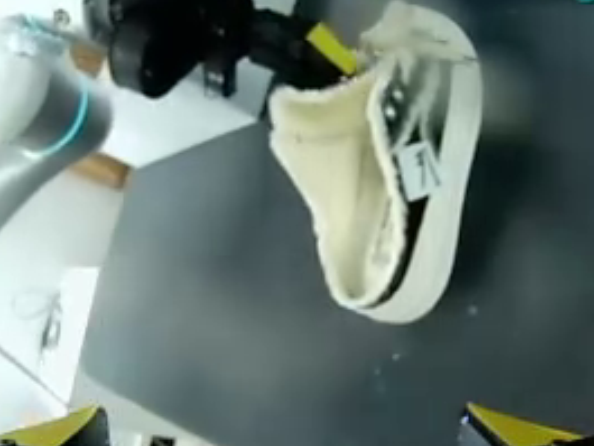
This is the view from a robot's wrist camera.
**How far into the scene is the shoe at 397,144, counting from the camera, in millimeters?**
282 mm

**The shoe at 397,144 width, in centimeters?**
13.9 cm

